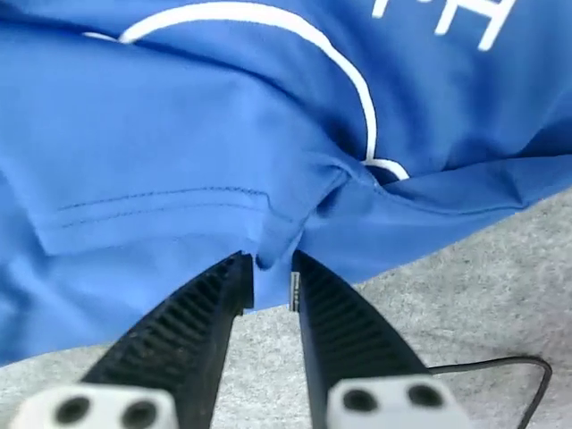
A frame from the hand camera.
Question: Find the depth of the point at 438,62. Give it in inches.
Answer: 4.7 inches.

Question: I'm checking: the point at 367,337 further than 7.1 inches from the camera? (yes/no)
Answer: No.

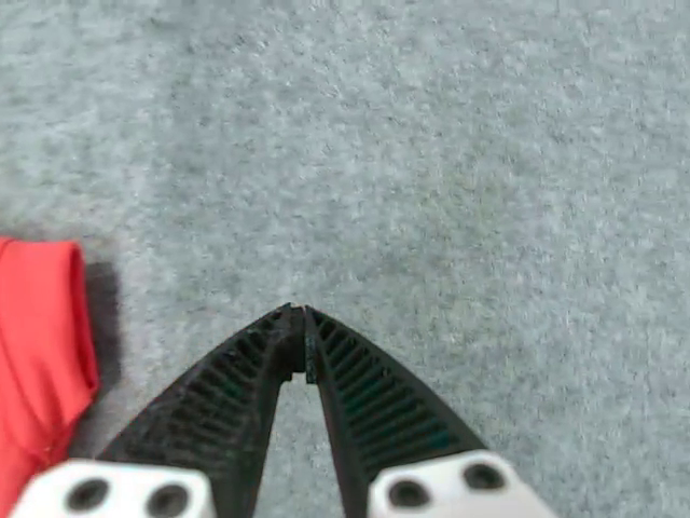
Question: Find the depth of the point at 245,394. Give it in inches.
Answer: 3.9 inches.

Question: I'm checking: the point at 460,233 further than 20 inches from the camera? (yes/no)
Answer: No.

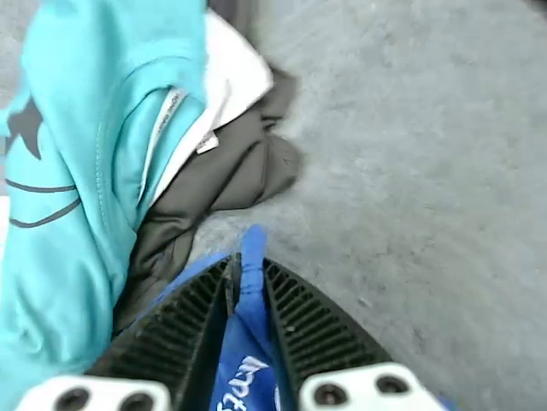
Question: Find the depth of the point at 28,145. Give it in inches.
Answer: 8.2 inches.

Question: I'm checking: the point at 67,223 further than 4 inches from the camera? (yes/no)
Answer: Yes.

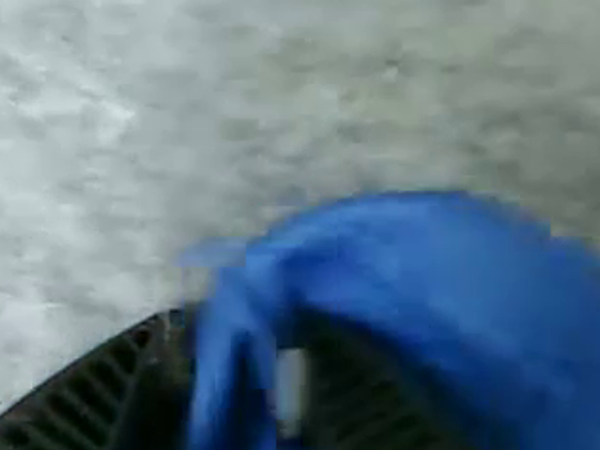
Question: Find the depth of the point at 65,391. Give it in inches.
Answer: 4.2 inches.

Question: I'm checking: the point at 140,407 further than 2.8 inches from the camera? (yes/no)
Answer: Yes.

